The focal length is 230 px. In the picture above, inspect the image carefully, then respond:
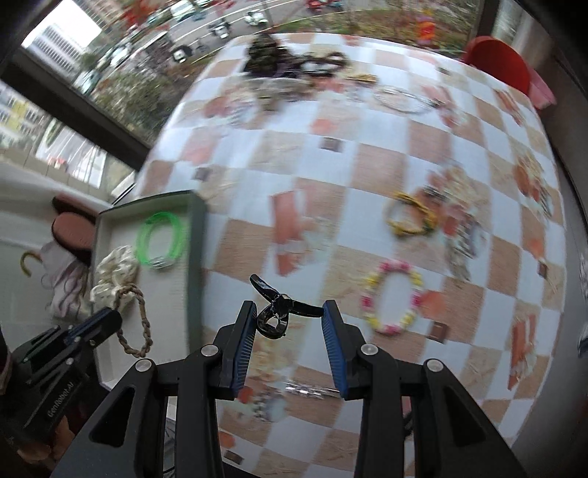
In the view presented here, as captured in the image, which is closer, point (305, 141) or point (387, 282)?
point (387, 282)

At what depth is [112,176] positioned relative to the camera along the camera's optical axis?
164.7 cm

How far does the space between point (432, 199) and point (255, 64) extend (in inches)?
13.08

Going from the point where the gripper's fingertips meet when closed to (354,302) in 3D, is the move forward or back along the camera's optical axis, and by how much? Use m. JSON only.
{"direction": "forward", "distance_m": 0.086}

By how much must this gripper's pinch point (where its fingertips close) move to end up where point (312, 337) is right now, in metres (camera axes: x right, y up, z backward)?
(0.023, -0.052, -0.088)

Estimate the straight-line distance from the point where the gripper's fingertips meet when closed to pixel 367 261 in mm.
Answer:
123

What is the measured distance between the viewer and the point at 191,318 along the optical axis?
22.4 cm

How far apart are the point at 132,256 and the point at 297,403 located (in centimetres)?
28.6

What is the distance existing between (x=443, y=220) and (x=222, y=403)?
33.5 cm

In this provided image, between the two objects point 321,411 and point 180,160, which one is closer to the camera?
point 321,411

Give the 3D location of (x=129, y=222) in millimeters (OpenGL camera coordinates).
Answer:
(-248, 44, -289)

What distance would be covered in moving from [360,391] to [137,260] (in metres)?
0.322

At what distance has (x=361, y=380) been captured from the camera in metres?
0.063

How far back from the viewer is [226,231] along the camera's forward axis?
0.848 feet

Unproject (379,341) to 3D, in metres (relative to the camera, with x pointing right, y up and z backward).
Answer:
(0.092, -0.091, -0.202)

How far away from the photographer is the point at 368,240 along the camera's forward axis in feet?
0.731

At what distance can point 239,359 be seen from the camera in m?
0.073

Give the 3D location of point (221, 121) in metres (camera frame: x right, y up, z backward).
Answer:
(-0.103, 0.198, -0.294)

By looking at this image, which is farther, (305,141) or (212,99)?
(212,99)

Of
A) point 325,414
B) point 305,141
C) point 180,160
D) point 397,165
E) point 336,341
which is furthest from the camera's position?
point 180,160

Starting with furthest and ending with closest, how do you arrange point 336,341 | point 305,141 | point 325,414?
point 305,141, point 325,414, point 336,341

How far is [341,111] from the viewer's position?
0.257m

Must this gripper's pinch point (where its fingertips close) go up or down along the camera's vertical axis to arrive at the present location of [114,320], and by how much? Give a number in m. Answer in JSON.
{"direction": "down", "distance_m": 0.022}

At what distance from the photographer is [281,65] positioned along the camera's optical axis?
27.6 cm

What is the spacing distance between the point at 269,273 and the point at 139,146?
2.487 ft

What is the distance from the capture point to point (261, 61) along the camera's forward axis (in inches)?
10.55

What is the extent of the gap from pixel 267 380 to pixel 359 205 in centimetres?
21.5
